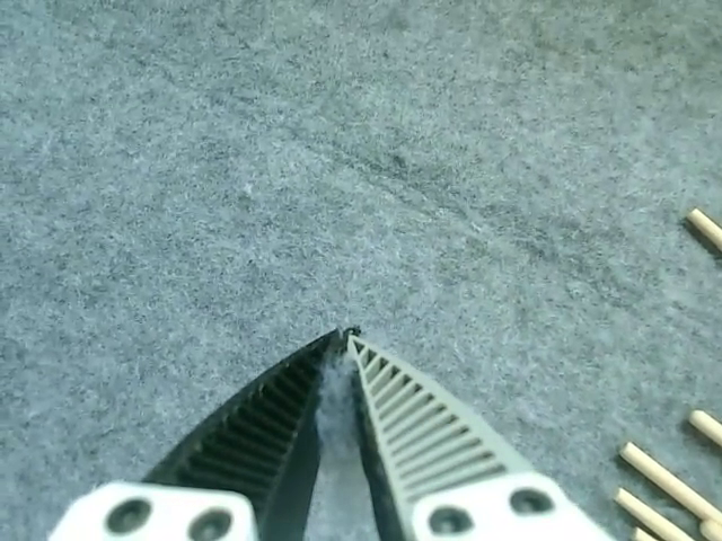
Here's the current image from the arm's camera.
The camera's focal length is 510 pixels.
What's the camera depth reading for point (x=222, y=418)? Report lengths in millimetres.
About 99 mm
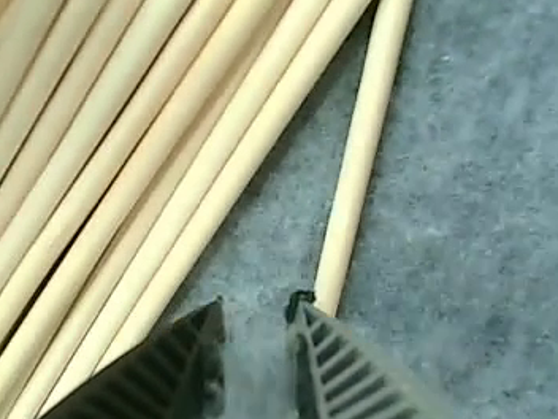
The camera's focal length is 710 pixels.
What's the camera depth reading for point (x=481, y=354)? Report lengths in millimetres.
About 158 mm
